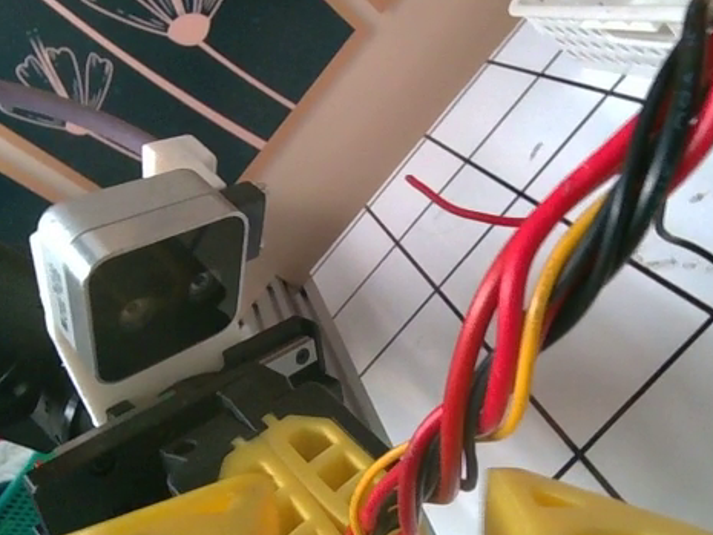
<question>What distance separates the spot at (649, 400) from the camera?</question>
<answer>30.2 centimetres</answer>
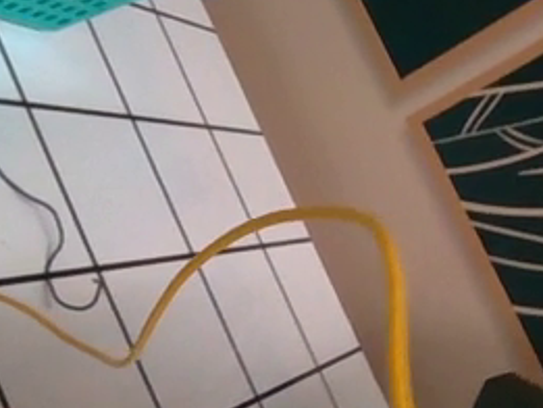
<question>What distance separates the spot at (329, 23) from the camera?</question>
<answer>76.3 centimetres</answer>
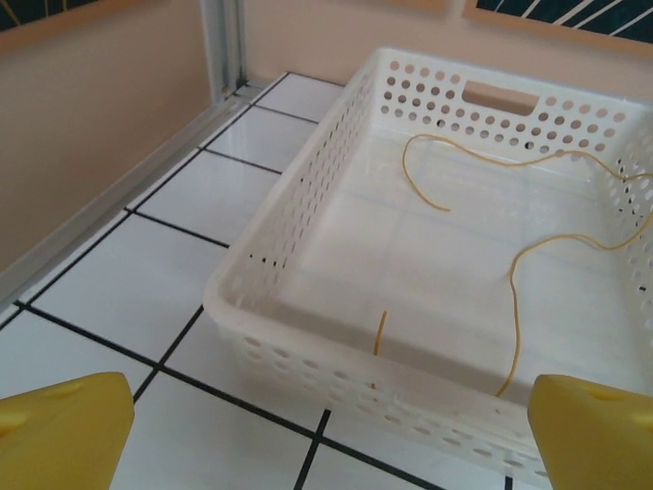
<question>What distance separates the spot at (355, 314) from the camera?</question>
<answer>26.6 centimetres</answer>
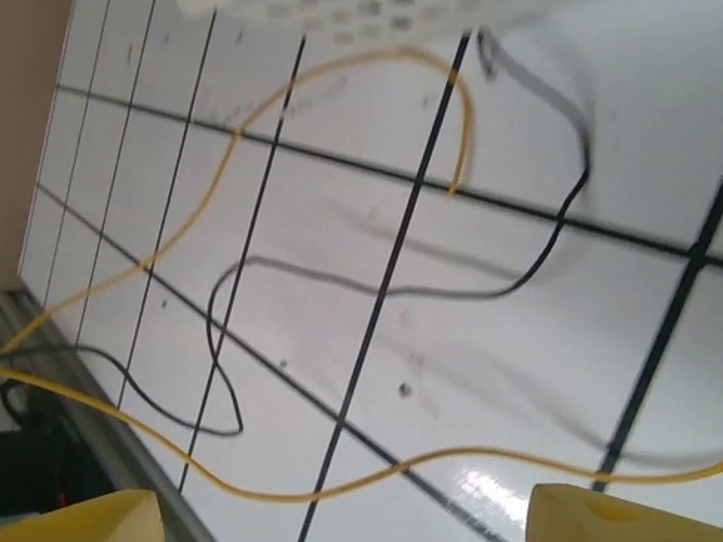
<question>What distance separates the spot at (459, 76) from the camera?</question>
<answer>21.6 centimetres</answer>
